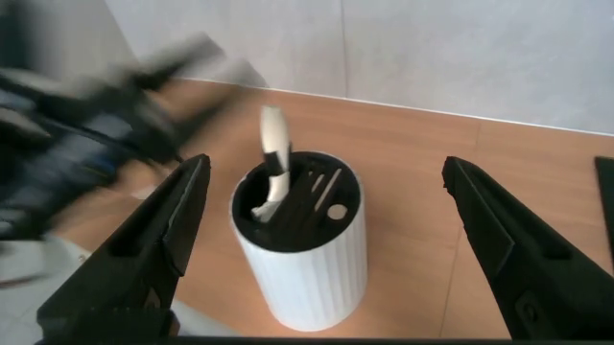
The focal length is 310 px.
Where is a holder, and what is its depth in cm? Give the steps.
Pixel: (305, 264)
Opposite edges: (251, 266), (363, 215)
Span in the image = sqrt((363 - 251)^2 + (266 - 215)^2) = 123 px
Physical span ≈ 12.9 cm
Depth = focal length * physical span / span in the image = 310 * 12.9 / 123 = 32.5 cm
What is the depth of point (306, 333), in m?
0.404
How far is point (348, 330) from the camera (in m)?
0.412
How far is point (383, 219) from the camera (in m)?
0.530
